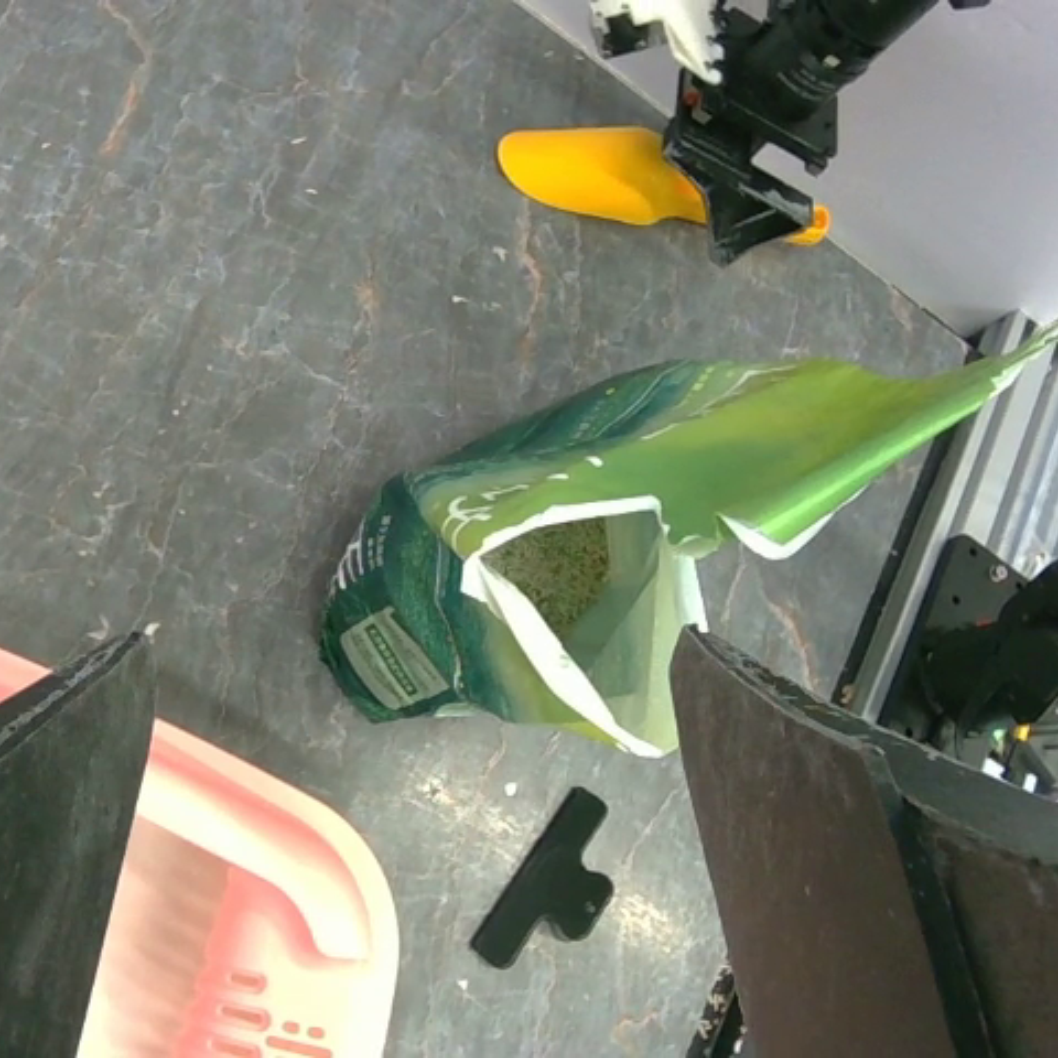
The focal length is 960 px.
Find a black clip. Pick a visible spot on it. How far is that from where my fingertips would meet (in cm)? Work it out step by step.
Where the fingertips would meet: at (414, 650), depth ≈ 14.9 cm
Black clip: at (545, 878), depth ≈ 49.1 cm
Forward = object depth − fingertip depth = 49.1 − 14.9 = 34.2 cm
Right of the fingertips ≈ 6.4 cm
Down from the fingertips ≈ 16.1 cm
Distance = √(forward² + right² + down²) = √(34.2² + 6.4² + 16.1²) = 38.3 cm
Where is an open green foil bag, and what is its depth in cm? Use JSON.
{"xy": [710, 441], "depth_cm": 33.7}
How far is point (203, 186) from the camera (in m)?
0.56
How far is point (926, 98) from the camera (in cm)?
62.6
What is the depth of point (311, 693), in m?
0.49
